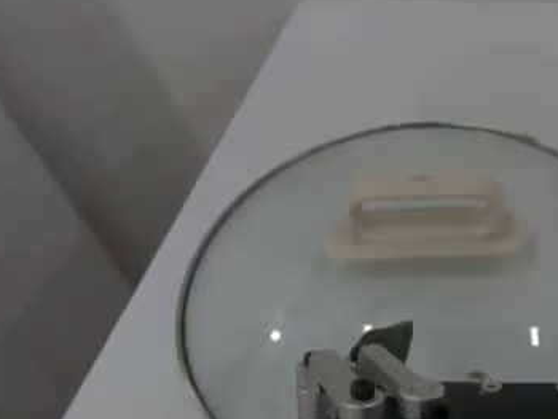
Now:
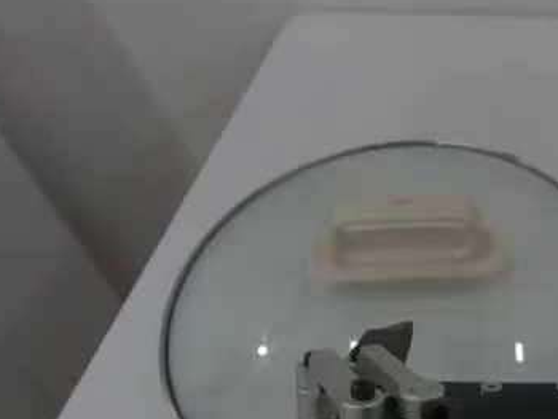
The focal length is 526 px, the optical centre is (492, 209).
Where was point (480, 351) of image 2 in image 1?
[498, 334]
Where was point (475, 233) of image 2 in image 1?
[497, 211]
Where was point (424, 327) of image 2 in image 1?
[440, 310]
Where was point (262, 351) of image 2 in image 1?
[275, 336]
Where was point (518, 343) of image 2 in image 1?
[534, 327]
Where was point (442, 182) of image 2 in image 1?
[459, 163]
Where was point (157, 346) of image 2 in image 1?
[172, 326]
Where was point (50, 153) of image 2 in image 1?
[61, 141]
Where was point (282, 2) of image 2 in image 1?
out of view
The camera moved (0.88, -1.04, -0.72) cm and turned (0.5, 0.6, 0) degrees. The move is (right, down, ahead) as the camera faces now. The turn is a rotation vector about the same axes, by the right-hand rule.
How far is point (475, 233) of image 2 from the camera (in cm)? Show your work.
In image 1: (497, 211)
Lens distortion: small
With the camera's turn undone = (497, 211) rotated by (-0.5, -0.6, 0) degrees = (491, 216)
Parallax in y = 216 − 233 = -17 px
Pixels from centre = 216 − 209 = 7 px
Depth = (focal length × move down − pixels from centre × move ahead) / parallax = (526 × (-1.04) − 7 × (-0.72)) / (-17) = (-547.04 − (-5.04)) / (-17) = -542 / (-17) = 31.9 cm
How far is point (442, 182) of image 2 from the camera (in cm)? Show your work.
In image 1: (459, 163)
Lens distortion: small
With the camera's turn undone = (459, 163) rotated by (-0.5, -0.6, 0) degrees = (453, 168)
Parallax in y = 168 − 182 = -14 px
Pixels from centre = 168 − 209 = -41 px
Depth = (focal length × move down − pixels from centre × move ahead) / parallax = (526 × (-1.04) − (-41) × (-0.72)) / (-14) = (-547.04 − 29.52) / (-14) = -576.56 / (-14) = 41.2 cm
